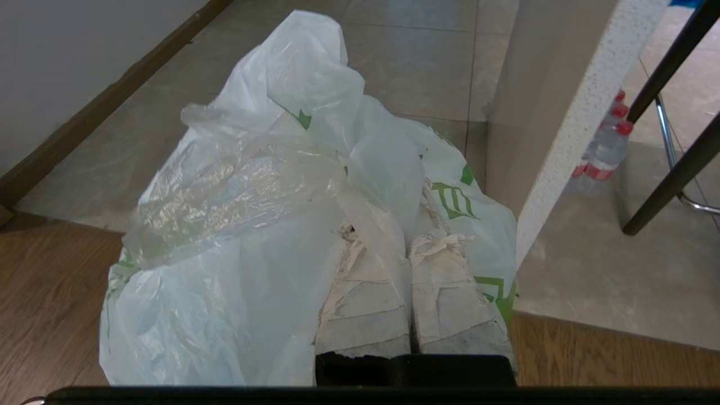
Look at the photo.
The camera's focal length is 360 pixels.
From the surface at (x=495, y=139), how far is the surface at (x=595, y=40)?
53.7 cm.
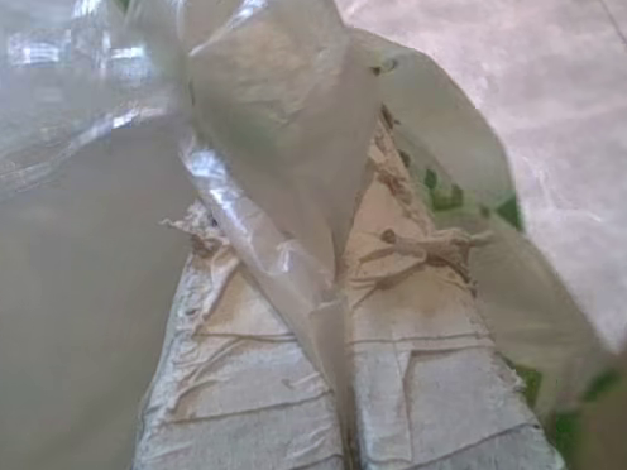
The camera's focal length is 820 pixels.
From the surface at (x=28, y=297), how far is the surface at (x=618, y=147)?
69.5 cm.
